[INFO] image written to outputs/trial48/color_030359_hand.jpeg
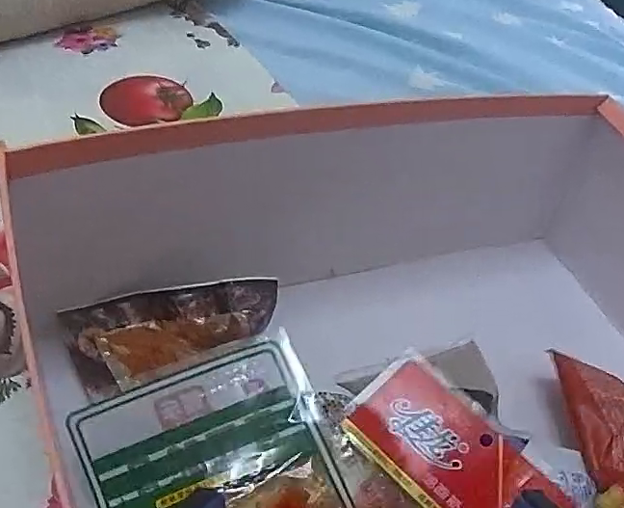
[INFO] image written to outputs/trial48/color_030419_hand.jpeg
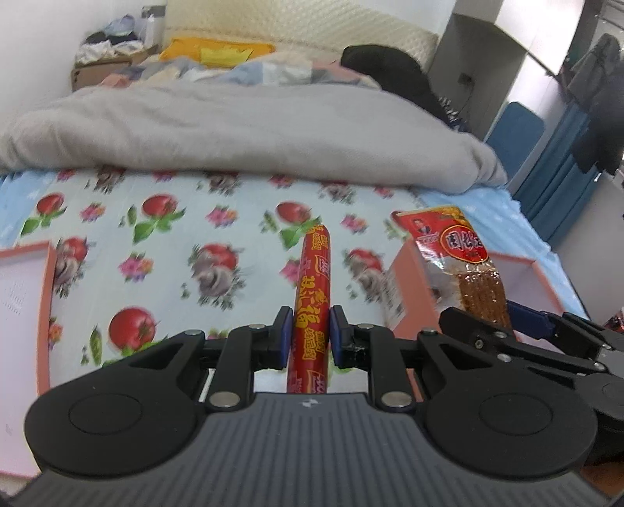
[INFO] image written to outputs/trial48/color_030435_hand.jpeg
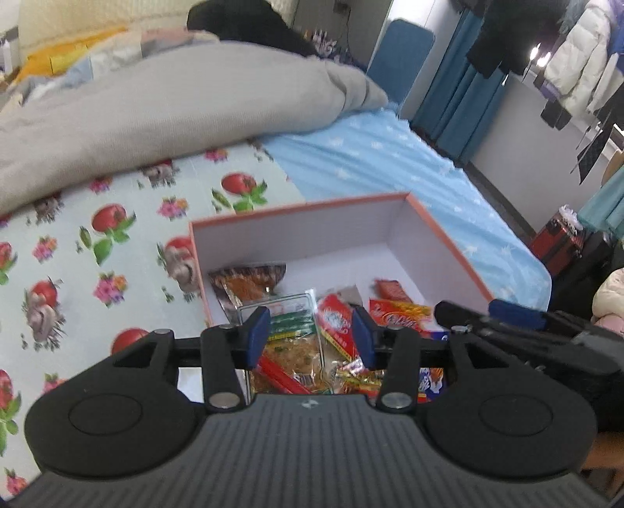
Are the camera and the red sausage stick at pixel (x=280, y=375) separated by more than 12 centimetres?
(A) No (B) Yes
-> (B) Yes
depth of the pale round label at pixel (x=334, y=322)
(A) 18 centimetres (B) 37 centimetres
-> (B) 37 centimetres
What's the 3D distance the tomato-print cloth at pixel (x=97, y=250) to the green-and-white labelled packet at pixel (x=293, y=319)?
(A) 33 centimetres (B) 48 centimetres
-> (A) 33 centimetres
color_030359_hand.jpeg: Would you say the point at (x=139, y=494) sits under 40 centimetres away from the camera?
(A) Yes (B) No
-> (A) Yes
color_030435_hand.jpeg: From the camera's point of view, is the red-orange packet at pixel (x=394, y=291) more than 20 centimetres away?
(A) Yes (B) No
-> (A) Yes
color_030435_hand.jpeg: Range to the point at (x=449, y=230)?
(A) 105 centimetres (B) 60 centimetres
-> (B) 60 centimetres
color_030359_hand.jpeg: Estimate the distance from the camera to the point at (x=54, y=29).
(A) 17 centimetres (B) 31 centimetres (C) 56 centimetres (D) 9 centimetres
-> (C) 56 centimetres
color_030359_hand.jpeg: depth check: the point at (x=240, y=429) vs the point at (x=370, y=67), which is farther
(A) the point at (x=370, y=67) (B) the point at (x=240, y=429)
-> (A) the point at (x=370, y=67)
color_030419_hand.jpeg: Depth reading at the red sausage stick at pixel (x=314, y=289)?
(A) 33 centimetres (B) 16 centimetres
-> (B) 16 centimetres
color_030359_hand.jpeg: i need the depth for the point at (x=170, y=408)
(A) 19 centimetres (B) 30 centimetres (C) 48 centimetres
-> (B) 30 centimetres
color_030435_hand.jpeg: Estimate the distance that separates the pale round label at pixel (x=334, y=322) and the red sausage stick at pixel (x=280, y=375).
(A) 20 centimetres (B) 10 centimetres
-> (B) 10 centimetres
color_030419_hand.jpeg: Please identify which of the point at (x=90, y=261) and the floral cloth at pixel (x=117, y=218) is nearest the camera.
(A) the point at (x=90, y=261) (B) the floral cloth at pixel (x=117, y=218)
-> (A) the point at (x=90, y=261)
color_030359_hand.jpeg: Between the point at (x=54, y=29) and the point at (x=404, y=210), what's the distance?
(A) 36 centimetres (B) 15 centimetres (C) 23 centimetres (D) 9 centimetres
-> (A) 36 centimetres
